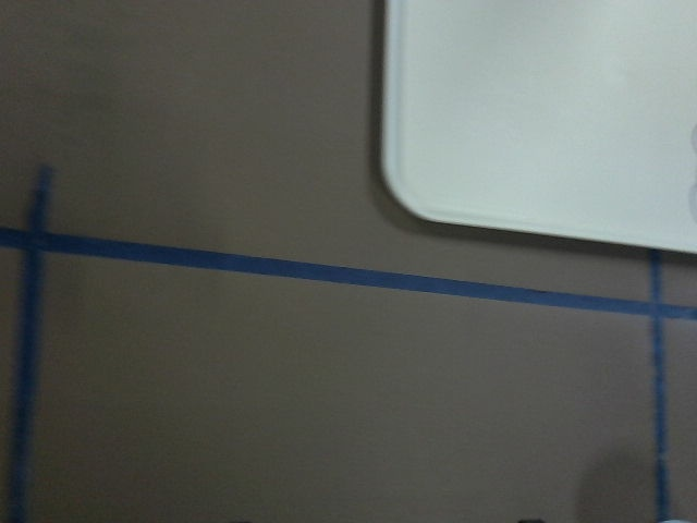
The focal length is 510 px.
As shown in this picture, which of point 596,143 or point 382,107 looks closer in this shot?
point 382,107

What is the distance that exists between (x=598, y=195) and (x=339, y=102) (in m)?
0.202

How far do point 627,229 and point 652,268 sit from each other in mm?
38

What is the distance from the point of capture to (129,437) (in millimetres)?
262

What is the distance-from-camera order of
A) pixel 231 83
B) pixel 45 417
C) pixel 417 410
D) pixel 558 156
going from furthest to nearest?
pixel 558 156
pixel 417 410
pixel 231 83
pixel 45 417

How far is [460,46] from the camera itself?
1.107 feet

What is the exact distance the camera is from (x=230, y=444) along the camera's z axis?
10.95 inches

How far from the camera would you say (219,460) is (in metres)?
0.276

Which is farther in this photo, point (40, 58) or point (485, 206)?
point (485, 206)

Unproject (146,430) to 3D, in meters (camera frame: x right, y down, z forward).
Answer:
(-0.106, 0.087, 0.265)

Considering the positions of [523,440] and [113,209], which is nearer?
[113,209]

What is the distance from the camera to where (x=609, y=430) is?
1.187ft

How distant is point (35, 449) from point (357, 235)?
0.202 m

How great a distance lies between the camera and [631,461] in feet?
1.202

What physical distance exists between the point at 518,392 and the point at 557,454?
53 millimetres

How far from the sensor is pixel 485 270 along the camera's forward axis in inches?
13.21

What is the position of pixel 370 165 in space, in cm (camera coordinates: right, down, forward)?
(1.3, -6.1, 31.3)

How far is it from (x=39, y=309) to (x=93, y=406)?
56mm

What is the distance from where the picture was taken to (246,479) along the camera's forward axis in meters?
0.280

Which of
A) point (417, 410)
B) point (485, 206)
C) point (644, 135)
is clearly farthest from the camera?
point (644, 135)

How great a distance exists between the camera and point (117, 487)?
0.850 ft

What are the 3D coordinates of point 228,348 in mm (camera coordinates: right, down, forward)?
(-67, 46, 281)
